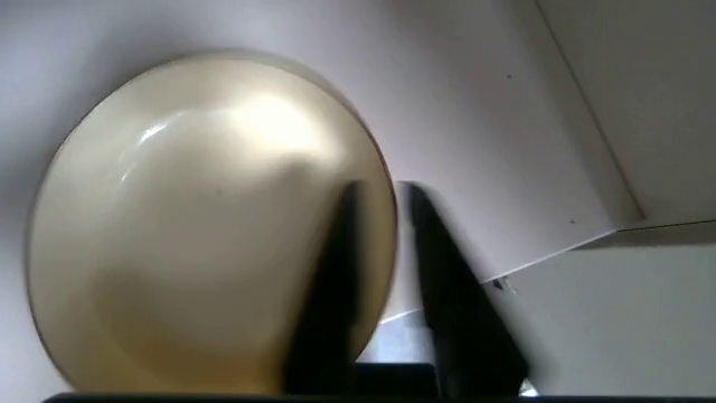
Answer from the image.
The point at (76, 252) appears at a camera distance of 0.138 metres.
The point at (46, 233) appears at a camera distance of 0.133 metres.
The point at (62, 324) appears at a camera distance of 0.127 metres.
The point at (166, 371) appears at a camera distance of 0.134 metres.
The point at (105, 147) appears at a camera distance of 0.143 metres.
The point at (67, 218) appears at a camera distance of 0.137 metres.
